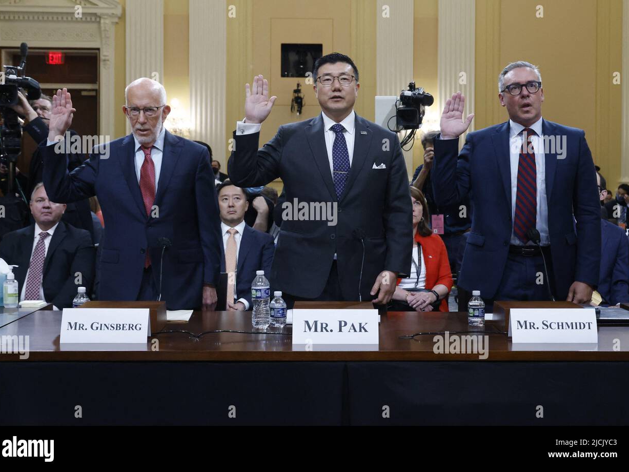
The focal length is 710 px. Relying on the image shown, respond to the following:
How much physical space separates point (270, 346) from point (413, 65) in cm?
924

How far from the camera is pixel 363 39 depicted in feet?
34.5

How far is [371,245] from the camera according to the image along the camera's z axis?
2.48 metres

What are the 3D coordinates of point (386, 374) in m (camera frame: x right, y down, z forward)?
(0.18, 0.35, 1.80)

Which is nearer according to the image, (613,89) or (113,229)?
(113,229)

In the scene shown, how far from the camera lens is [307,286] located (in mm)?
2410

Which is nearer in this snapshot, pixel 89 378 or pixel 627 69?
pixel 89 378

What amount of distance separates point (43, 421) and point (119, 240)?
97 cm

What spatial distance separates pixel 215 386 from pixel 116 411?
0.26m

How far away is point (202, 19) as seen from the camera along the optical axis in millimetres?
10294

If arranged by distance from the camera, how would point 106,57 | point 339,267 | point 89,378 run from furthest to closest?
point 106,57, point 339,267, point 89,378

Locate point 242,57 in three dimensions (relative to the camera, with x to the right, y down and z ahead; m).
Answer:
(-1.06, -2.60, 10.43)

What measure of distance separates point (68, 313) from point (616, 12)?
10.8m

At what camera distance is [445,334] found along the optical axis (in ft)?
6.67

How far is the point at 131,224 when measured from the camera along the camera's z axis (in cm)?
264

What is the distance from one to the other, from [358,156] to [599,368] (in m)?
1.08

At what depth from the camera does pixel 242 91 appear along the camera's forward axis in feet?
34.1

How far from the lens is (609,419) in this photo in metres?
1.81

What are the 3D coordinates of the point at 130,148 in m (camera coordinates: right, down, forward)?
(-0.70, -0.33, 2.71)

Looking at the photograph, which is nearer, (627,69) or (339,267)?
(339,267)

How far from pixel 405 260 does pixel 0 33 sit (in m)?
9.60

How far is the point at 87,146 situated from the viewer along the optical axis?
702 cm

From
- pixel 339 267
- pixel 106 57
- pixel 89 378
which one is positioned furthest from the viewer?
pixel 106 57
